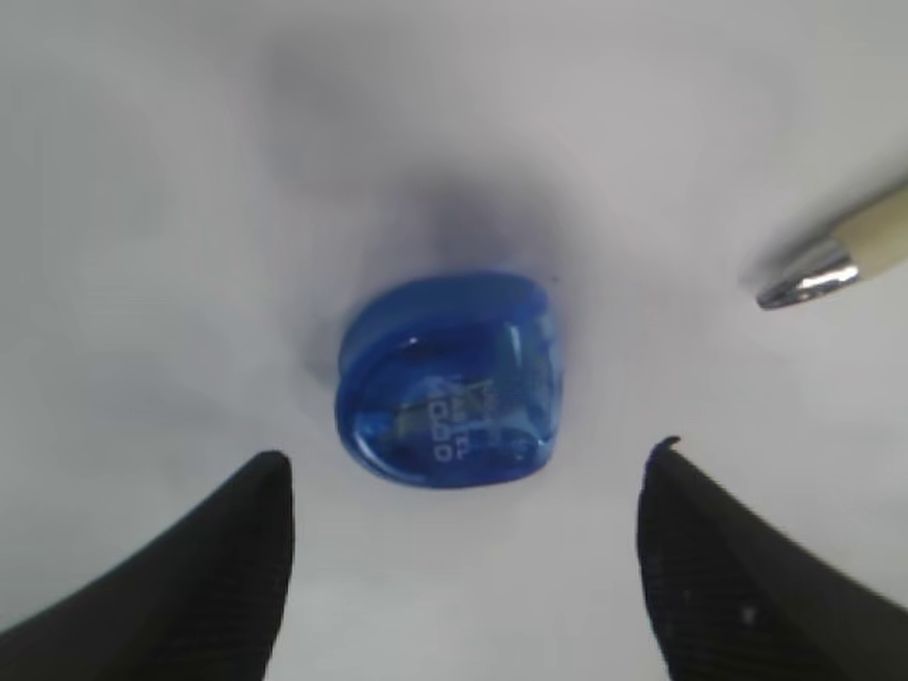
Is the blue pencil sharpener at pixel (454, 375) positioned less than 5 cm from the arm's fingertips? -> yes
